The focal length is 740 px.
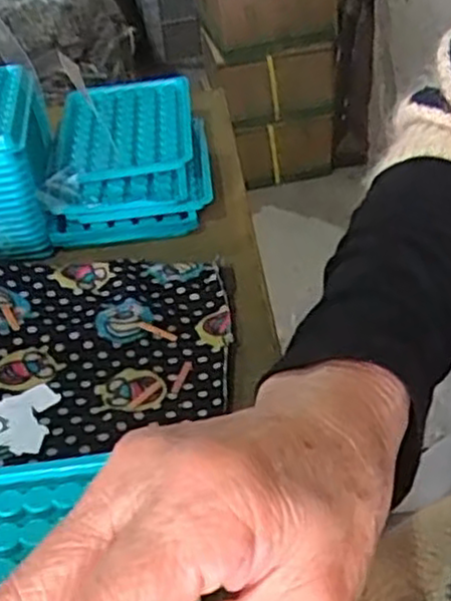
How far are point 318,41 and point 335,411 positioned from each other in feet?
5.960

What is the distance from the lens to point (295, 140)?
1.983 metres

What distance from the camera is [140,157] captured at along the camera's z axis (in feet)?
1.681

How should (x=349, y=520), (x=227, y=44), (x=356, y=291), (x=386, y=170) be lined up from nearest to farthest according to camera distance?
(x=349, y=520)
(x=356, y=291)
(x=386, y=170)
(x=227, y=44)

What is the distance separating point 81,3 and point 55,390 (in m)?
1.544

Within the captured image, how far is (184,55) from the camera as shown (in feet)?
9.194

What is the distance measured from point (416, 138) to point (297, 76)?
1.640 meters

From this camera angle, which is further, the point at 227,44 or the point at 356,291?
the point at 227,44

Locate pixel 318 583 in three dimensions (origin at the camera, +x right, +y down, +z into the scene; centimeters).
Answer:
(2.3, 7.0, 18.0)

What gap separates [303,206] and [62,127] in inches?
57.31

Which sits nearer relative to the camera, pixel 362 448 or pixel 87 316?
pixel 362 448

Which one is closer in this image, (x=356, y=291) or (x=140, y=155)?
(x=356, y=291)

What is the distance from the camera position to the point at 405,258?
281 mm

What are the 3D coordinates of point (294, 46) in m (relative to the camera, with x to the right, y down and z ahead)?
(0.169, -0.618, 1.855)

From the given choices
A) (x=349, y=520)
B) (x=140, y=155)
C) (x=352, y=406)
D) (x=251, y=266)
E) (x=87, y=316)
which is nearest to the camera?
(x=349, y=520)

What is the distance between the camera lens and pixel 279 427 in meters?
0.198

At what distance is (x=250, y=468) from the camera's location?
0.562 feet

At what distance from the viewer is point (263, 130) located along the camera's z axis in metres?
1.935

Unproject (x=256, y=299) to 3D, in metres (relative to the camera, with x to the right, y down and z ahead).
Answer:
(0.018, 0.000, 0.430)

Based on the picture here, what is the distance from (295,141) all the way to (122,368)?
5.536 ft

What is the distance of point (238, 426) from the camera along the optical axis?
0.196 m

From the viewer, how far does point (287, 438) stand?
194 millimetres

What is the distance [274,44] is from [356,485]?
1.763 m
